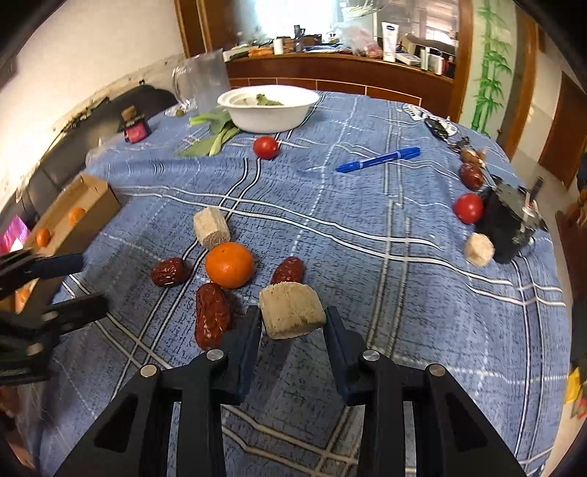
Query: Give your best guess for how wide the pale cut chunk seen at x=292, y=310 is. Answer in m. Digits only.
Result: 0.029
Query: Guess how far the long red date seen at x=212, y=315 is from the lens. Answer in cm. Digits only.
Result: 12.1
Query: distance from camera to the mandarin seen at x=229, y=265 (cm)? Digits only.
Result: 14.0
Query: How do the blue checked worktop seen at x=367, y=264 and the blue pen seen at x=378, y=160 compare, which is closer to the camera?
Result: blue checked worktop
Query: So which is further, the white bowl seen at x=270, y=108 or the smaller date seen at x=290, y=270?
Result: white bowl
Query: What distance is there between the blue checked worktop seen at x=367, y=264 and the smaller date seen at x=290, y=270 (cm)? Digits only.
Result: 5.7
